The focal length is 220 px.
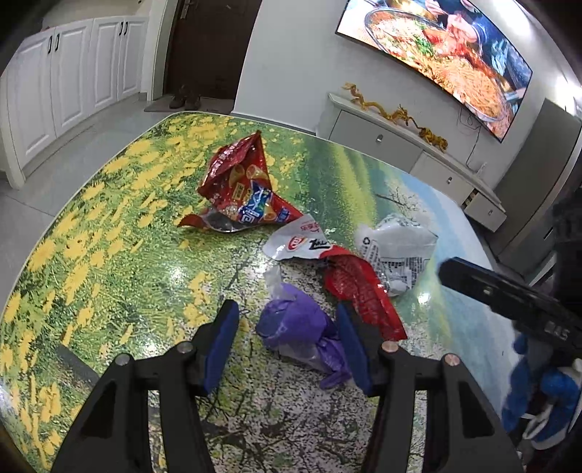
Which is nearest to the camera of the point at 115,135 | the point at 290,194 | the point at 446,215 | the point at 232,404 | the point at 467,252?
the point at 232,404

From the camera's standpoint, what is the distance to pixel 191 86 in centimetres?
161.7

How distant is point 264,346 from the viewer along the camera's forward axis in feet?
0.393

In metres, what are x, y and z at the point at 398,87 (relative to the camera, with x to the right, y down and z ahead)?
(0.719, -1.019, 1.049)

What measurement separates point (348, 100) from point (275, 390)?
1483mm

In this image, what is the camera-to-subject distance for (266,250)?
0.541 feet

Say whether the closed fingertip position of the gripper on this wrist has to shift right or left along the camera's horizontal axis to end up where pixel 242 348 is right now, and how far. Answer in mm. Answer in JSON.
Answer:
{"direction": "left", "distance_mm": 26}

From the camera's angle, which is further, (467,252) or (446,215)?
(446,215)

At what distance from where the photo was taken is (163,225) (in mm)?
154

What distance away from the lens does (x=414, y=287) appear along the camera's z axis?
0.183 meters

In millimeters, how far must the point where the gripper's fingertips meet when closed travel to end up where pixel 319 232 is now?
62

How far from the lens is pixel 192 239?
153 mm

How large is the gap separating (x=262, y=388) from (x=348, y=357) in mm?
51

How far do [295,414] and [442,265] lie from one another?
0.424 ft

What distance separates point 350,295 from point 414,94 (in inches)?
62.91

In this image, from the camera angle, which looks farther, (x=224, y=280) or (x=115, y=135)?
(x=115, y=135)

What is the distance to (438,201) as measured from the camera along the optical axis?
338 millimetres

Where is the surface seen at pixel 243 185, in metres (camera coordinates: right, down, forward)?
(-0.033, -0.044, 0.158)

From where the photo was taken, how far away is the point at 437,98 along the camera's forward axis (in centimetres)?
103.7

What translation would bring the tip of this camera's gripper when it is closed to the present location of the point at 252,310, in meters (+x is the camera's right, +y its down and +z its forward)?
(-0.022, 0.005, 0.002)

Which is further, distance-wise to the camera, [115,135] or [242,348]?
[115,135]

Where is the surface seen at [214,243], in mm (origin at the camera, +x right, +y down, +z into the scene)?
(-53, -1, 157)

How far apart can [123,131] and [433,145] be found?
84.70 inches

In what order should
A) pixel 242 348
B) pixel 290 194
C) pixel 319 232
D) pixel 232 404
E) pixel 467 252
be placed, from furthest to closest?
pixel 467 252
pixel 290 194
pixel 319 232
pixel 242 348
pixel 232 404

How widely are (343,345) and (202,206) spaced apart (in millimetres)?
151

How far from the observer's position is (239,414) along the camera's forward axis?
90 millimetres

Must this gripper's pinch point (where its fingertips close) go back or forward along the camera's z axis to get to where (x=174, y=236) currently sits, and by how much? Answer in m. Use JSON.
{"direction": "forward", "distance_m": 0.020}
